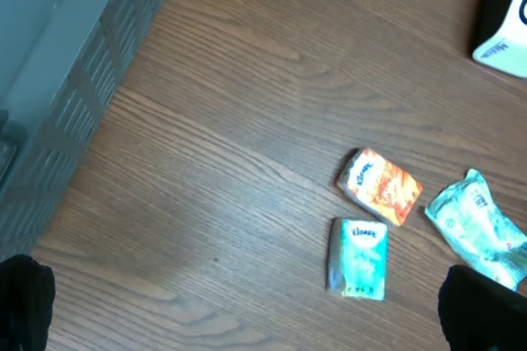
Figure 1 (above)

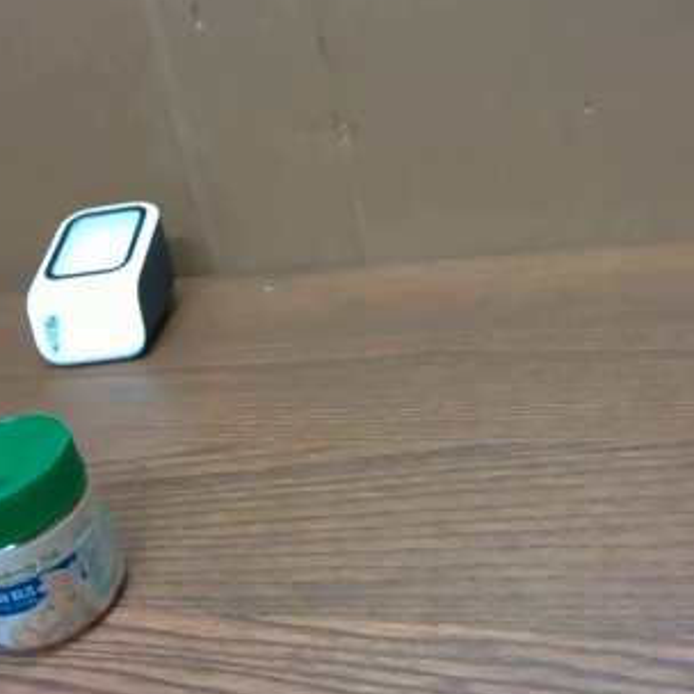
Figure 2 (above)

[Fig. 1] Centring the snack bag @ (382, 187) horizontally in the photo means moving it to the left.
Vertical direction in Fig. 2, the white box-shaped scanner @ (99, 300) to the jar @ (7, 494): down.
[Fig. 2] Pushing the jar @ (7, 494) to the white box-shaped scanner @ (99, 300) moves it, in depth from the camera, farther
